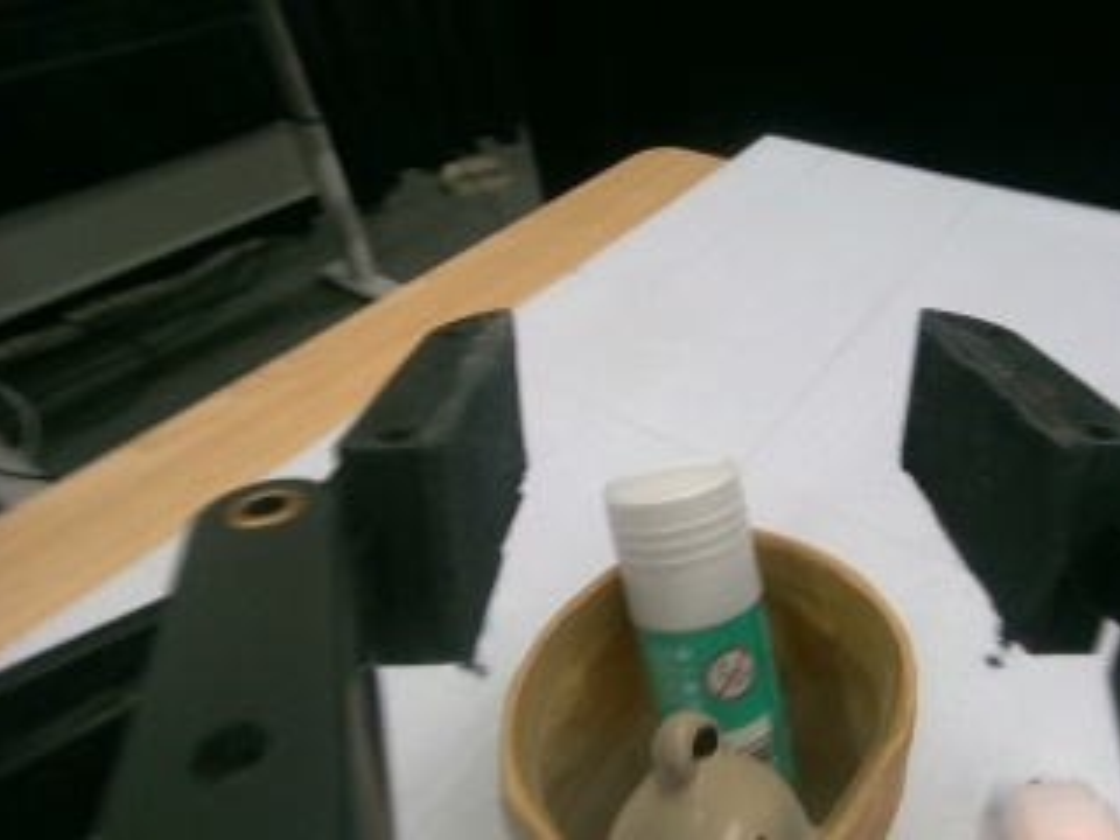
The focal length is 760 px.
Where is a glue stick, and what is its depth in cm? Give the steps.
Pixel: (677, 512)
Endpoints: (641, 642), (765, 615)
Size in pixels = sqrt((765 - 641)^2 + (642 - 615)^2) = 127 px
Actual size ≈ 2.4 cm
Depth = focal length * actual size / size in pixels = 760 * 2.4 / 127 = 14.4 cm
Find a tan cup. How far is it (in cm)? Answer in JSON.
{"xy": [579, 722], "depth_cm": 15.0}
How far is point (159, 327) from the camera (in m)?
1.706
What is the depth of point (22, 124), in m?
1.215
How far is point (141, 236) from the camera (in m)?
1.406
